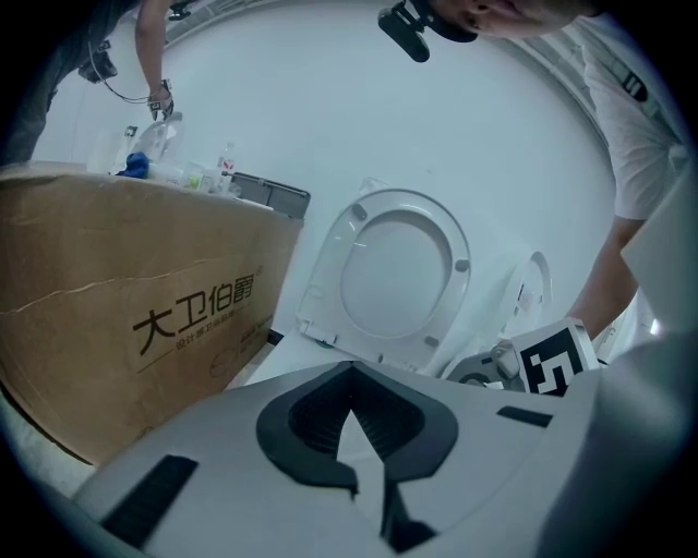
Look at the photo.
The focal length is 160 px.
Operator: distance from camera to the surface at (212, 246)?
a. 14 centimeters
b. 26 centimeters
Robot: b. 26 centimeters
Operator: Range to the surface at (245, 307)?
a. 47 centimeters
b. 66 centimeters
Robot: a. 47 centimeters
Operator: depth of the surface at (269, 264)
a. 24 centimeters
b. 52 centimeters
Robot: b. 52 centimeters
Operator: Looking at this photo, what's the depth of the surface at (436, 385)?
a. 16 centimeters
b. 35 centimeters
c. 7 centimeters
Robot: c. 7 centimeters
Operator: Need the closer of the surface at (383, 279) and the surface at (300, 198) to the camera.
a. the surface at (383, 279)
b. the surface at (300, 198)
Robot: a. the surface at (383, 279)
